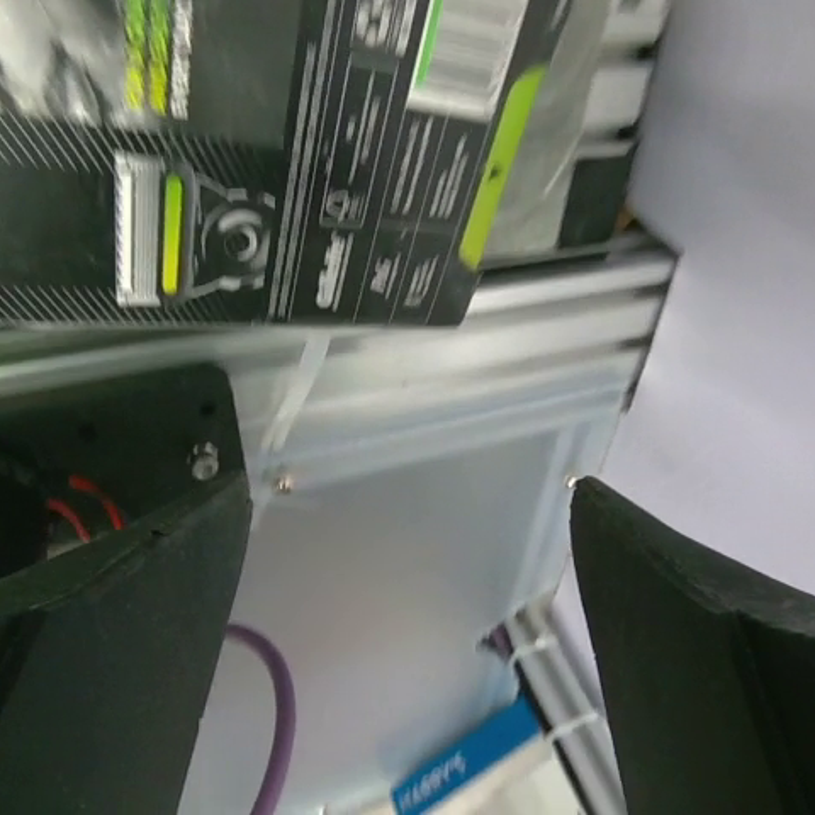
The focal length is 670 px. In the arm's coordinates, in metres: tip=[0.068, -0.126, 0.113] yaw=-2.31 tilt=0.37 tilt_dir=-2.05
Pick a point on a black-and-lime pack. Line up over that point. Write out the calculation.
Black-and-lime pack: pixel (131, 162)
Where the gripper would land: (342, 339)
Offset right in the image ≈ -0.039 m
Offset up in the image ≈ 0.059 m
Image right, in the arm's axes = (cos(yaw), sin(yaw)) = (cos(-2.31), sin(-2.31)) = (-0.674, -0.739)
Image up, in the arm's axes = (-sin(yaw), cos(yaw)) = (0.739, -0.674)
Move = offset right × image right + offset up × image up = -0.039 × (-0.674, -0.739) + 0.059 × (0.739, -0.674) = (0.070, -0.011) m
Goal = tip + move = (0.068, -0.126) + (0.070, -0.011) = (0.138, -0.137) m
Length of the move = √(0.070² + (-0.011)²) = 0.071 m
Lined up before the move (within 0.02 m)? 0.071 ≥ 0.02, so no
